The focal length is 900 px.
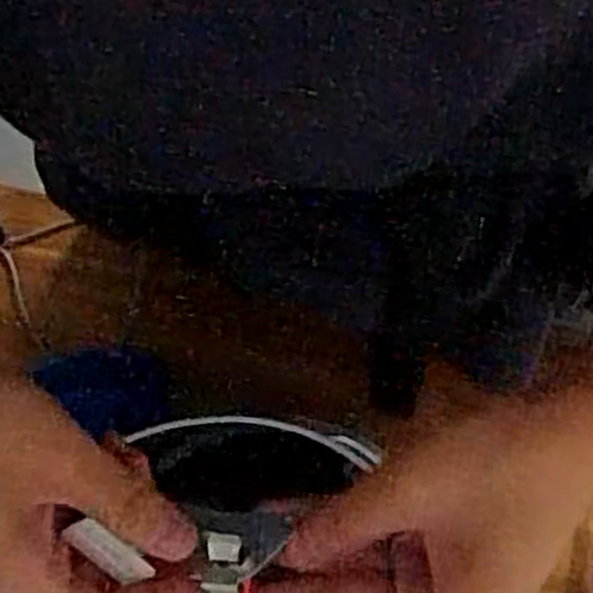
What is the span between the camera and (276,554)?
347 mm

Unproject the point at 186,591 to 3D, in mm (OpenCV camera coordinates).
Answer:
(-42, 114, 345)

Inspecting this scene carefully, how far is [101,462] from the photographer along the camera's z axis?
0.329m

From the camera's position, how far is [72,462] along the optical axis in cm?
32.6

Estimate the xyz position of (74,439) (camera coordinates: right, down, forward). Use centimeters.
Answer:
(-8.0, 5.2, 32.8)

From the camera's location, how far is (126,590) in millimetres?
340

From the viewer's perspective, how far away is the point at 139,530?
0.326m

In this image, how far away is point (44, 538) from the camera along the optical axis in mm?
322

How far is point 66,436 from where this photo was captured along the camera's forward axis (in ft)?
1.076

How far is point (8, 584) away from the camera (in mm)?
317

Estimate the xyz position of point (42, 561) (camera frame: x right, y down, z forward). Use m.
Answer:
(-0.090, 0.094, 0.320)

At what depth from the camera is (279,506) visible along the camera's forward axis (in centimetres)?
35.7
